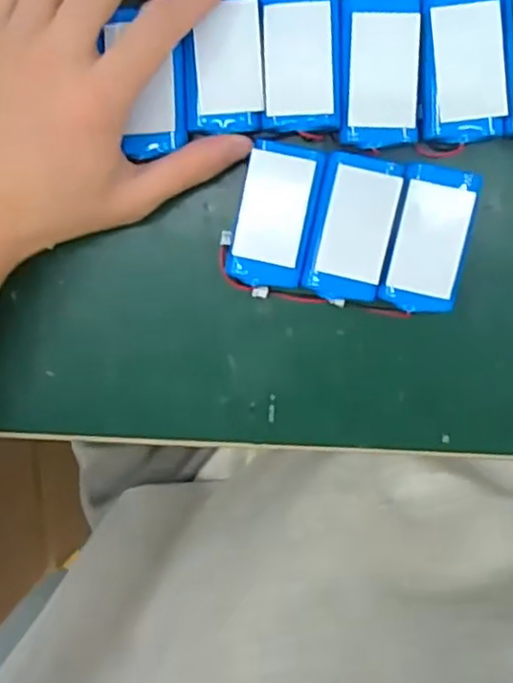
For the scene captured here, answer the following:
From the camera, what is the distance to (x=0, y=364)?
1.179 ft

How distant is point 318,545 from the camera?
1.075 feet

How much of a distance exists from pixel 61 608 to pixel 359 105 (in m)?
0.283

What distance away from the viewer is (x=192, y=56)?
0.305 metres

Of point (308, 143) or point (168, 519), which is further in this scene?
point (168, 519)

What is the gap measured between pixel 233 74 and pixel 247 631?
0.790 ft

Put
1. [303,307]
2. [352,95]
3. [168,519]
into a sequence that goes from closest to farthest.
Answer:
1. [352,95]
2. [303,307]
3. [168,519]

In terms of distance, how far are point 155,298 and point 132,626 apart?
0.519 ft

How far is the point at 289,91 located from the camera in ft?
0.984

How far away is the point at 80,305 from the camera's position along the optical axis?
0.354 meters

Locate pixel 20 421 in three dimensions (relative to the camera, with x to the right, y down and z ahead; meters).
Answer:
(-0.122, 0.041, 0.363)

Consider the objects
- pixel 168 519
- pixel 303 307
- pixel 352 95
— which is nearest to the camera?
pixel 352 95

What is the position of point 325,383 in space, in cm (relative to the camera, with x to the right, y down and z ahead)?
(3.5, 2.1, 34.4)

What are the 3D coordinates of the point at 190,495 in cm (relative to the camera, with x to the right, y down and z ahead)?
(-4.3, 10.0, 45.7)

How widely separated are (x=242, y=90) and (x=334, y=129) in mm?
47

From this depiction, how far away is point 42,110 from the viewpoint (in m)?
0.285

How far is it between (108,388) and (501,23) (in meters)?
0.261

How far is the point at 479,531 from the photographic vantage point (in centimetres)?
33.8

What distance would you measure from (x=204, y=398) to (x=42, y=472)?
718 mm

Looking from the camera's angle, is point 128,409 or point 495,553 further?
point 128,409

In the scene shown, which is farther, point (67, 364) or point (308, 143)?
point (67, 364)

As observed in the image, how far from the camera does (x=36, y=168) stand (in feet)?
0.965

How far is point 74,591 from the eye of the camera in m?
0.362
